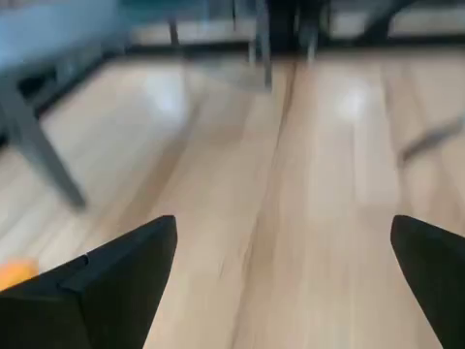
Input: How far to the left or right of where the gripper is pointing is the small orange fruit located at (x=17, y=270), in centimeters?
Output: 20.4 to the left
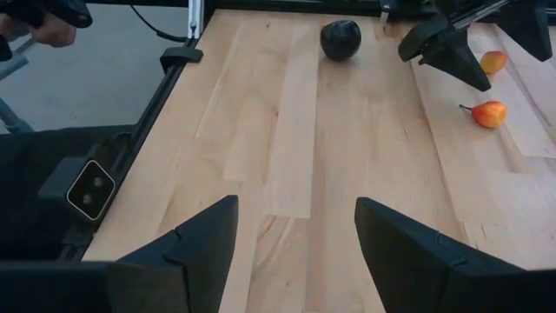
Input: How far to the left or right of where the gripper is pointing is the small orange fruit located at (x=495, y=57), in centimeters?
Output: 29.6 to the right
